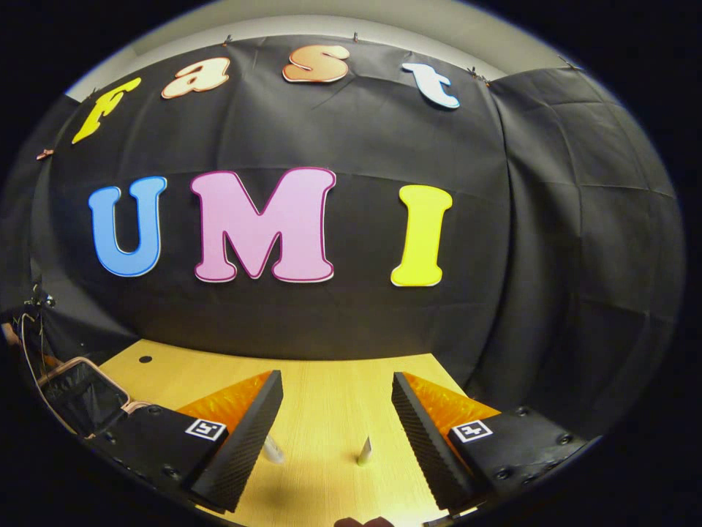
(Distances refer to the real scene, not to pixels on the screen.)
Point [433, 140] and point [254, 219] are 55.8 cm apart.
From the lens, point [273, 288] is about 55.9 cm away.
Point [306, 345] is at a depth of 62.8 cm.
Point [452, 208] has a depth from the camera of 61.1 cm.
